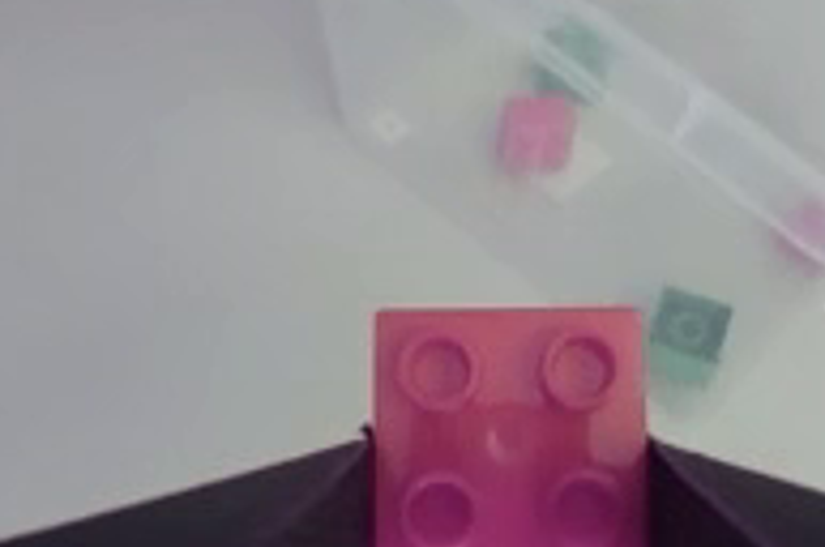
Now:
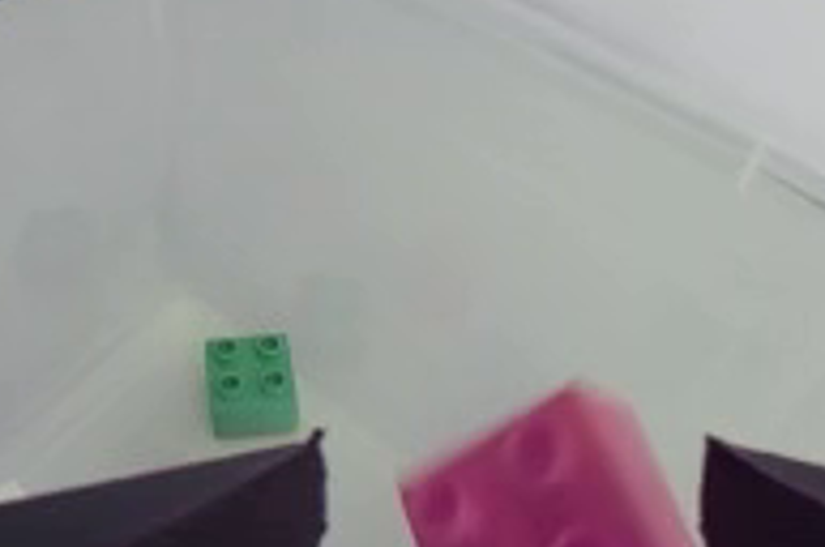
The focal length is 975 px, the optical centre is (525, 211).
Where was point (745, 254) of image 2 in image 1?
out of view
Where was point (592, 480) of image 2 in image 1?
moved
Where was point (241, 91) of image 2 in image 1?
out of view
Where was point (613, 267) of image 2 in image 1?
out of view
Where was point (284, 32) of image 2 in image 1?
out of view
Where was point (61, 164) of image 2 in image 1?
out of view
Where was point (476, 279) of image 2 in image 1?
out of view
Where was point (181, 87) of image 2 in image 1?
out of view
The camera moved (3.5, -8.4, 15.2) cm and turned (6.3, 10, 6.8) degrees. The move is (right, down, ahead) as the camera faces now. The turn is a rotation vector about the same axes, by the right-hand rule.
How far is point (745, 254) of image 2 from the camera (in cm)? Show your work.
In image 1: out of view, so can't triangulate
Estimated depth ≈ 24.1 cm
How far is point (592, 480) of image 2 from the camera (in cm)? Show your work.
In image 1: it moved, so can't triangulate
Estimated depth ≈ 12.0 cm
